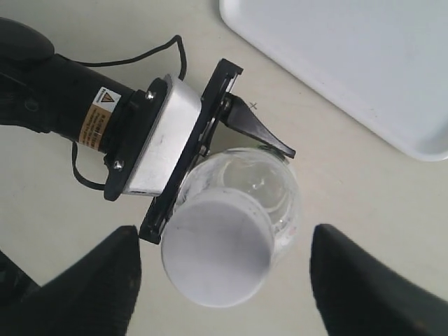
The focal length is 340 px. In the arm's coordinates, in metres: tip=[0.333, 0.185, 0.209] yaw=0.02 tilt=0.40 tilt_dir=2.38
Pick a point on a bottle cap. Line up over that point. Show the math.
Bottle cap: pixel (216, 255)
Going straight down, the gripper lands at: (227, 251)
Offset right in the picture ≈ -0.003 m
Offset up in the picture ≈ 0.000 m
Picture right, in the arm's axes = (cos(yaw), sin(yaw)) = (cos(0.02), sin(0.02)) = (1.000, 0.020)
Picture up, in the arm's axes = (-sin(yaw), cos(yaw)) = (-0.020, 1.000)
Move = offset right * picture right + offset up * picture up = -0.003 * (1.000, 0.020) + 0.000 * (-0.020, 1.000) = (-0.003, 0.000) m
Goal = tip + move = (0.333, 0.185) + (-0.003, 0.000) = (0.330, 0.185) m
Distance to move = sqrt((-0.003)^2 + 0.000^2) = 0.003 m
Lined up before moving (within 0.02 m)? 0.003 < 0.02, so yes
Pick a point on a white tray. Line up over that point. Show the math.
White tray: pixel (365, 70)
Going straight down, the gripper lands at: (227, 251)
Offset right in the picture ≈ 0.066 m
Offset up in the picture ≈ 0.100 m
Picture right, in the arm's axes = (cos(yaw), sin(yaw)) = (cos(0.02), sin(0.02)) = (1.000, 0.020)
Picture up, in the arm's axes = (-sin(yaw), cos(yaw)) = (-0.020, 1.000)
Move = offset right * picture right + offset up * picture up = 0.066 * (1.000, 0.020) + 0.100 * (-0.020, 1.000) = (0.064, 0.101) m
Goal = tip + move = (0.333, 0.185) + (0.064, 0.101) = (0.397, 0.286) m
Distance to move = sqrt(0.064^2 + 0.101^2) = 0.120 m
Lined up before moving (within 0.02 m)? 0.120 >= 0.02, so no
